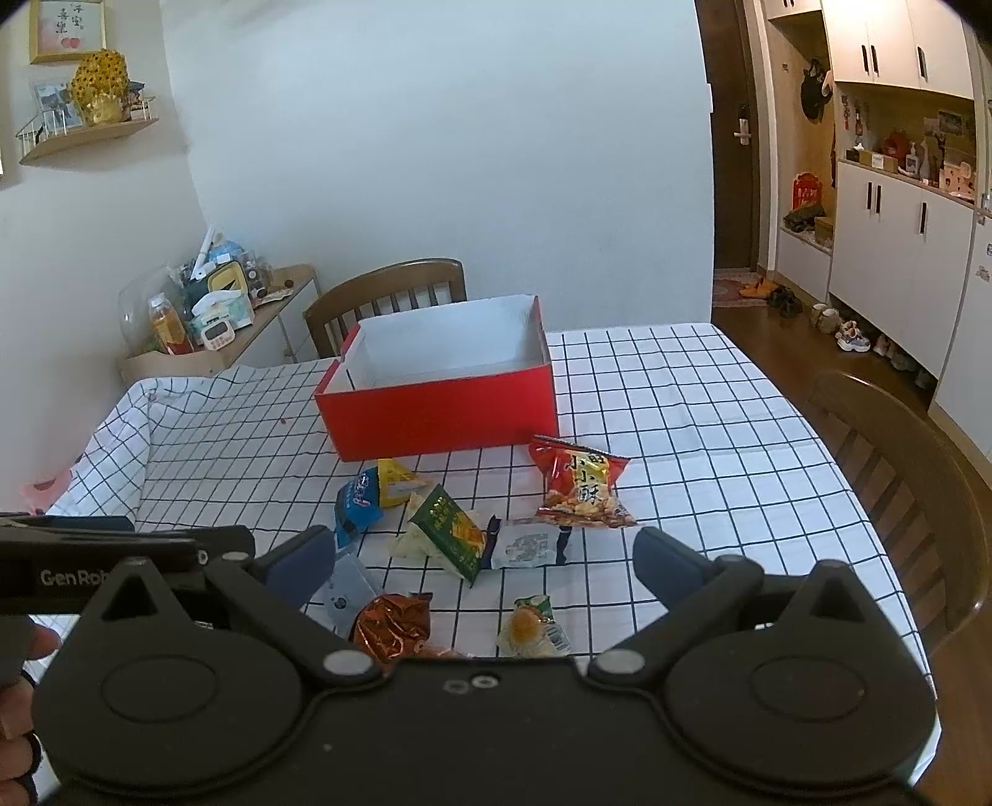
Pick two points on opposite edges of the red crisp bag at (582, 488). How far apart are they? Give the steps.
Actual size ≈ 7.6 cm
Edges: (581, 526), (584, 447)
Apparent size = √((584 − 581)² + (526 − 447)²) = 79 px
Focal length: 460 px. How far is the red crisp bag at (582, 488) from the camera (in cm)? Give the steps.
Depth = focal length × actual size ÷ apparent size = 460 × 7.6 ÷ 79 = 44.3 cm
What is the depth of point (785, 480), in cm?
43.3
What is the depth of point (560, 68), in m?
0.981
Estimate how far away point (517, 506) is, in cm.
47.9
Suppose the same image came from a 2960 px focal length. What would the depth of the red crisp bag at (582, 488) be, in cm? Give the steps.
Depth = focal length × actual size ÷ apparent size = 2960 × 7.6 ÷ 79 = 284.8 cm
